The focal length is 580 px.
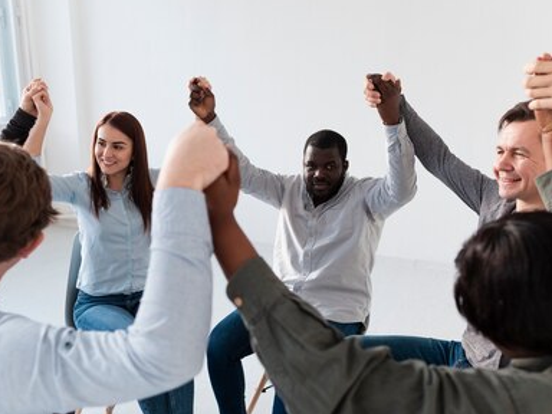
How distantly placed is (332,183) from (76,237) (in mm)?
984

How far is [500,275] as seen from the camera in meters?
0.70

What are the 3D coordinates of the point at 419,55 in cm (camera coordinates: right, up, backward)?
(95, 101, -395)

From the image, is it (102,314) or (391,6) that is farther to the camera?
(391,6)

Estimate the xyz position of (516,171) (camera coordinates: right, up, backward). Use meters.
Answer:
(0.60, 0.09, -1.48)

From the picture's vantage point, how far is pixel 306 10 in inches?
162

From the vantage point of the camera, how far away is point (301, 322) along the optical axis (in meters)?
0.70

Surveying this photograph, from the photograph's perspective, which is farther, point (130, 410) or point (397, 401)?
point (130, 410)

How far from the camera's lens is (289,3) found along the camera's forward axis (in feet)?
13.6

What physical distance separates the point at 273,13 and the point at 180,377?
12.5 ft

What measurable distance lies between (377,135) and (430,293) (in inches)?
46.4

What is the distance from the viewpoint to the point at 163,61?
14.9 feet

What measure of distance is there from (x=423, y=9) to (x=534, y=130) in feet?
8.79

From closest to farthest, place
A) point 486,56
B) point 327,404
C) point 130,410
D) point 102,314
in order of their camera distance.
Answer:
point 327,404, point 102,314, point 130,410, point 486,56

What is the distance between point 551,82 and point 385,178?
3.05 ft

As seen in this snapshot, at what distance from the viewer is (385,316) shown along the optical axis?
3283mm

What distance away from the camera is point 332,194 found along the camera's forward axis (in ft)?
6.68

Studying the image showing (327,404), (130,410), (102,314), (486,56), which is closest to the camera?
(327,404)

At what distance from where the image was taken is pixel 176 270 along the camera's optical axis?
73 cm

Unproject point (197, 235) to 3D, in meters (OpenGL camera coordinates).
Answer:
(-0.10, -0.04, -0.75)

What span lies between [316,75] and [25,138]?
265cm

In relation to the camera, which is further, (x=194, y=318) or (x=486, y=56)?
(x=486, y=56)

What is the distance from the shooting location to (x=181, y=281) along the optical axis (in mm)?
733
